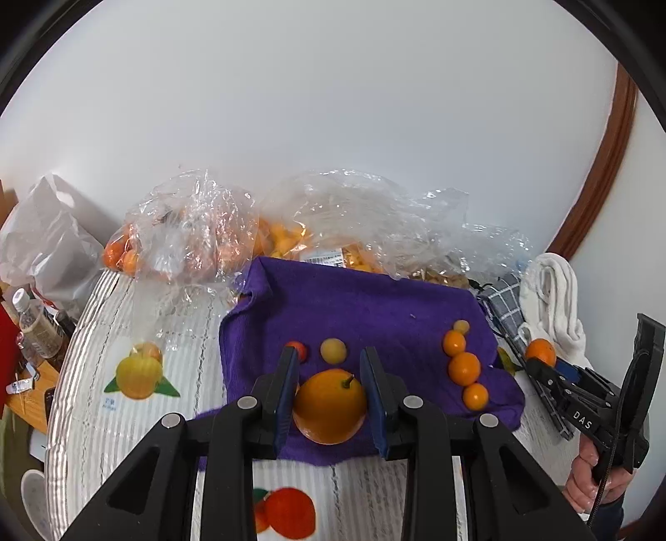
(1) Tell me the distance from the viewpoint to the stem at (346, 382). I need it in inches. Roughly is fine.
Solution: 4 inches.
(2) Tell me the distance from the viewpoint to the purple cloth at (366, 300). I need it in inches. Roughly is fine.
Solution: 13 inches.
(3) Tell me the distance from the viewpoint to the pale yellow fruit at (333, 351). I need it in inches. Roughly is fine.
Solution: 10 inches.
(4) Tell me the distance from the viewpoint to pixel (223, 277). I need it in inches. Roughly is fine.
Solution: 10 inches.
